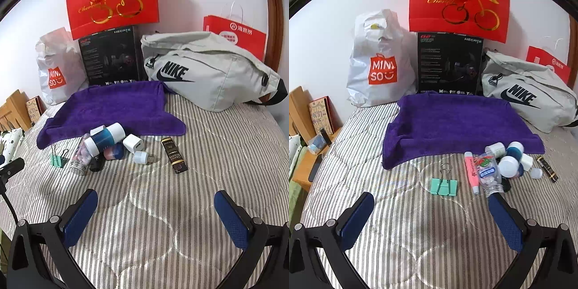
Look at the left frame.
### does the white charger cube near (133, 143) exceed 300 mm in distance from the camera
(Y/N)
N.

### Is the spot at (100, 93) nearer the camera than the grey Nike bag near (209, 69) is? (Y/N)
N.

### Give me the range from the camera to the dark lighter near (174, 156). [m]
0.238 m.

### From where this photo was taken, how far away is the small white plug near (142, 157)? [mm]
236 mm.

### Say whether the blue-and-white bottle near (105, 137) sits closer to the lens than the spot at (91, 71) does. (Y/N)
Y.

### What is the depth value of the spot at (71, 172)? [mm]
258 mm.

